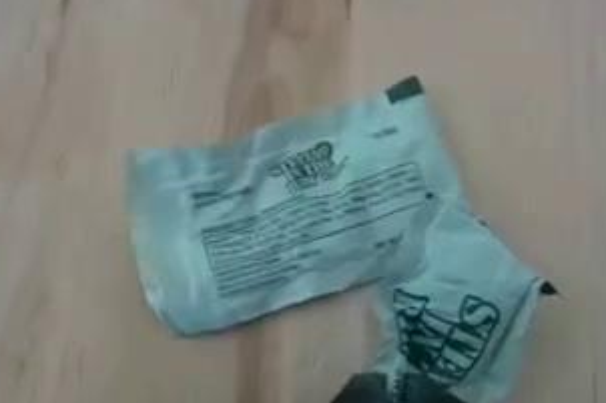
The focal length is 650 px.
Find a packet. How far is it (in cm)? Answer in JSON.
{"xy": [273, 213], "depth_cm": 11.7}
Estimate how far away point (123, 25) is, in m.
0.13
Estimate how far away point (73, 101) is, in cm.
12.2
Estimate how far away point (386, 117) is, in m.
0.12
